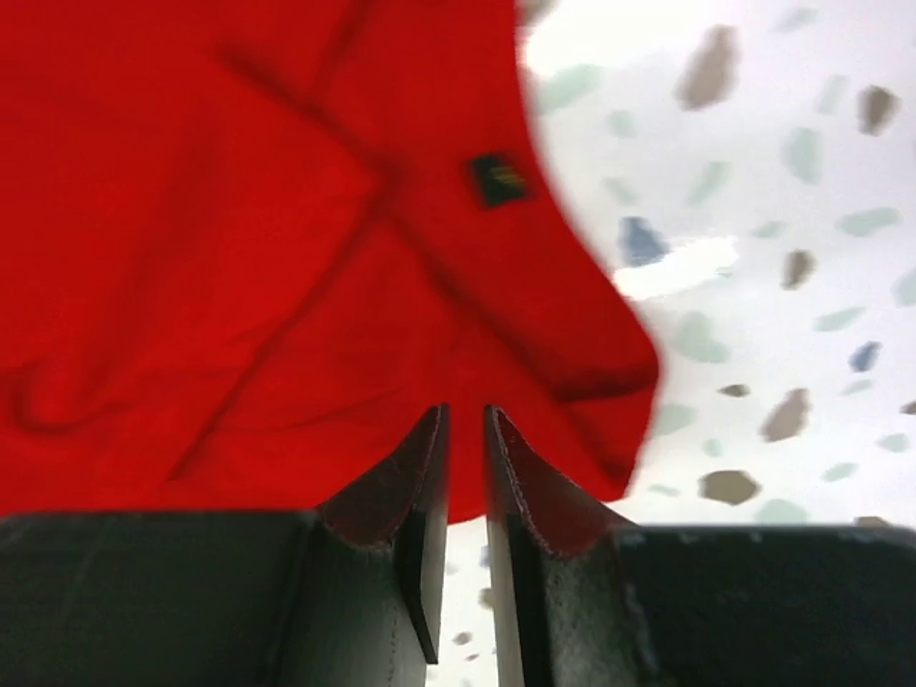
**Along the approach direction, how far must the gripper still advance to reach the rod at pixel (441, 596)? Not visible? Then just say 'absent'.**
absent

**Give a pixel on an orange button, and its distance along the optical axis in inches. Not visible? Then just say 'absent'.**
absent

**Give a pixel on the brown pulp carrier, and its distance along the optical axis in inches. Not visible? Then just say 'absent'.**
absent

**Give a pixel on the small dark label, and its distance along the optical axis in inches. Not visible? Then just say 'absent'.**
(500, 178), 6.7 inches

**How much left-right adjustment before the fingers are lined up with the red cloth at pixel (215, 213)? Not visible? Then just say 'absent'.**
3.3 inches to the left

